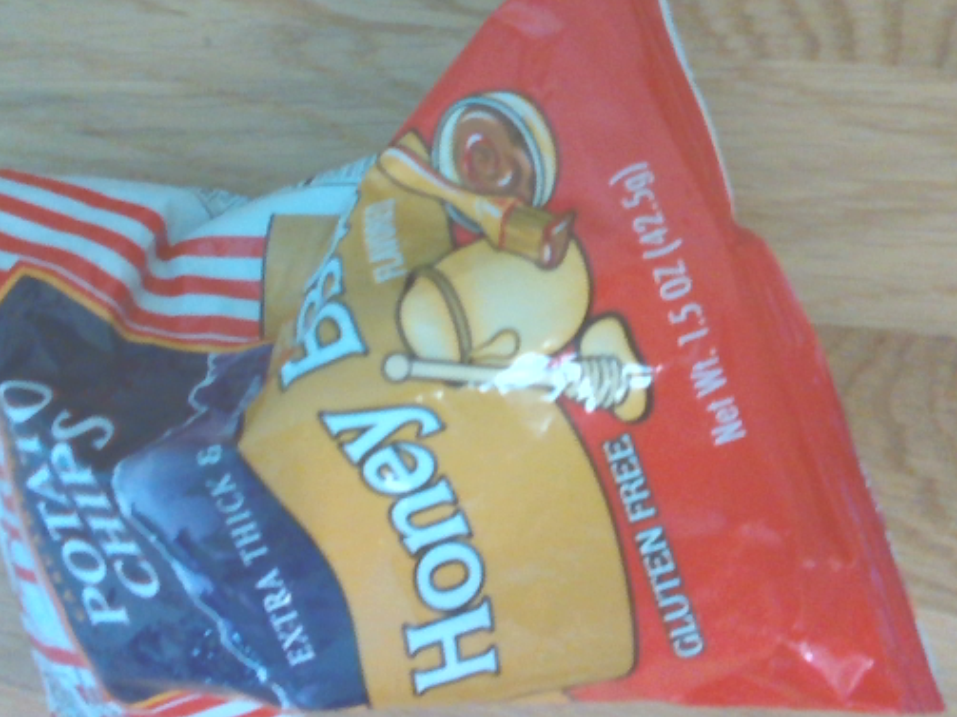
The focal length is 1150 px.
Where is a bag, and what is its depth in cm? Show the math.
Pixel: (463, 417)
Edge pixels: (10, 575), (795, 302)
Span in pixels = √((795 − 10)² + (575 − 302)²) = 831 px
Actual span ≈ 14.0 cm
Distance from the camera = focal length × actual span / span in pixels = 1150 × 14.0 / 831 = 19.4 cm
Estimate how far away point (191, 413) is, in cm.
19.5
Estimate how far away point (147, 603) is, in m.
0.19
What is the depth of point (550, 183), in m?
0.18
